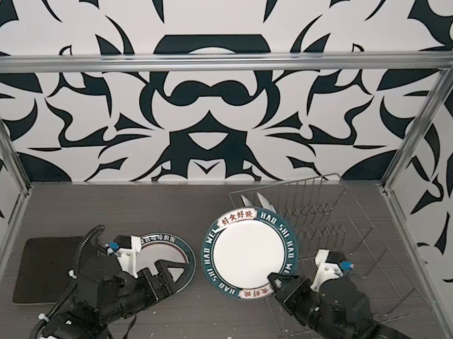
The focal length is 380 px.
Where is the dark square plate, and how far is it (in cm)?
(33, 252), 104.9 cm
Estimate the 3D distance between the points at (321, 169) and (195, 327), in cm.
68.6
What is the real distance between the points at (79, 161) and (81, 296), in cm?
71.8
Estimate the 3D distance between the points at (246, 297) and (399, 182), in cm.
80.2
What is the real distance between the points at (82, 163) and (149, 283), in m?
0.682
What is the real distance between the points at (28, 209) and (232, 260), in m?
0.732
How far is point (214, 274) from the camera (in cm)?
80.4
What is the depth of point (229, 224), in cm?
83.5
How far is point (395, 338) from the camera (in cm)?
57.3
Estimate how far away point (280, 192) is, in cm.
110.9
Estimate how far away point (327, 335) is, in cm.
62.8
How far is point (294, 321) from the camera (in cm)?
71.5
